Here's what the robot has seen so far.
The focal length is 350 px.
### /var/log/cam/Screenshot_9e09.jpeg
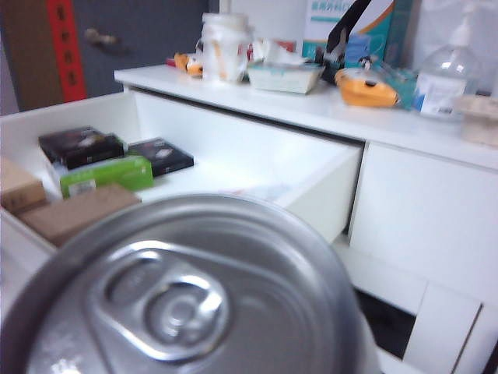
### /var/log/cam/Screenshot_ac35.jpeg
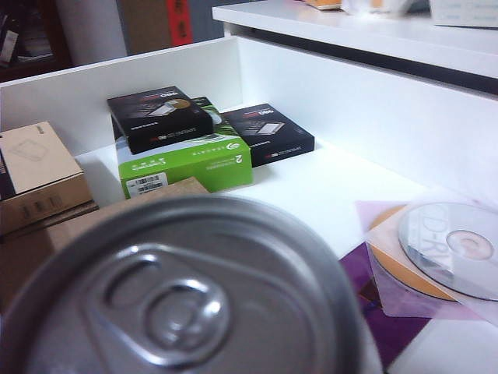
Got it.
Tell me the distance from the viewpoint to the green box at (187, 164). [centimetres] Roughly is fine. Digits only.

37

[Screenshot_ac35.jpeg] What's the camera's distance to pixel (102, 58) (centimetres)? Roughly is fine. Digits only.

195

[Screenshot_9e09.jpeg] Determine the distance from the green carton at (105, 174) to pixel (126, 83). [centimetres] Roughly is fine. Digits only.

31

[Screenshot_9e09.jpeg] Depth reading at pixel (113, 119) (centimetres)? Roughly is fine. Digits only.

78

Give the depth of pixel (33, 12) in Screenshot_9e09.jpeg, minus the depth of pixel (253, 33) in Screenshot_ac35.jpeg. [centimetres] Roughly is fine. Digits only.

122

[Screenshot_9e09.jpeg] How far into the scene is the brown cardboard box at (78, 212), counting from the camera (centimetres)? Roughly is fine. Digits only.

50

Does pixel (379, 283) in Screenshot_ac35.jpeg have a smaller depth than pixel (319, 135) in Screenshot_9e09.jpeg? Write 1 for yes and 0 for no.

1

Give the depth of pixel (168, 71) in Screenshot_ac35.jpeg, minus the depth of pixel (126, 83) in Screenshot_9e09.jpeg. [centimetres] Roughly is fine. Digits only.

-28

